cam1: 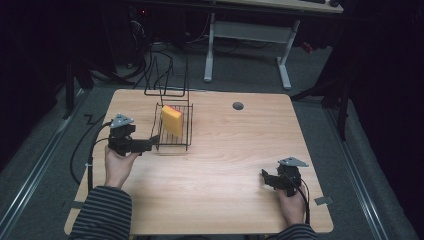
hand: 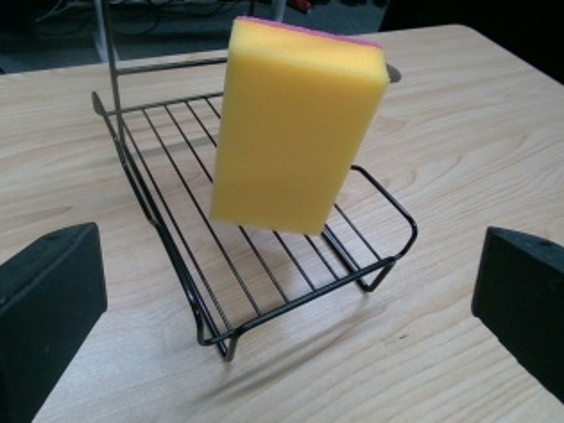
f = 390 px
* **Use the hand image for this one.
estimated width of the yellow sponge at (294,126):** 6.7 cm
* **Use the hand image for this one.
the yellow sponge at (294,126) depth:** 18.0 cm
